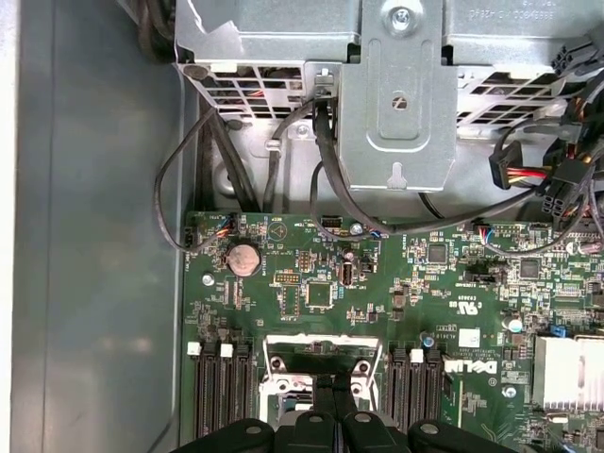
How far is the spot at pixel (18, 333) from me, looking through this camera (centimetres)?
11.0
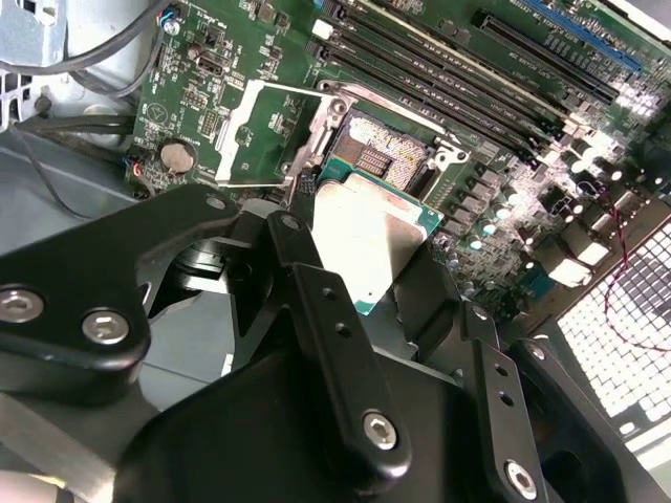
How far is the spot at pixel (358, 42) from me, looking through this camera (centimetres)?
21.9
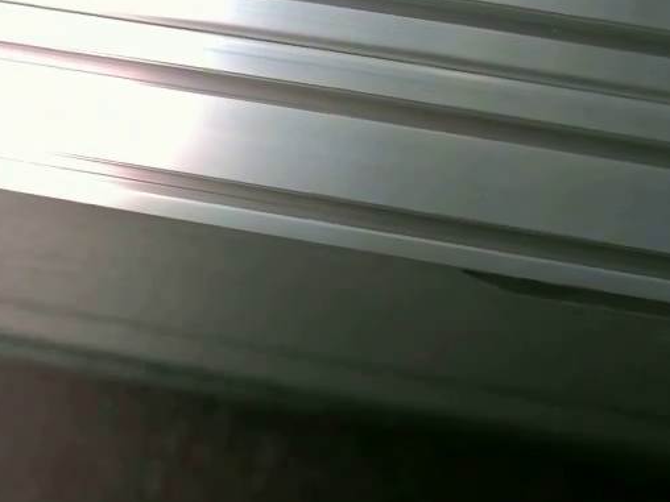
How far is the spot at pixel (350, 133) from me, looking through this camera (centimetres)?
20.3
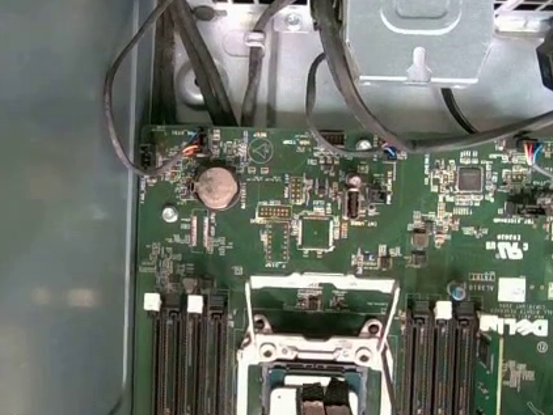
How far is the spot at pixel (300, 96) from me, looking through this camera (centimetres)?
26.7
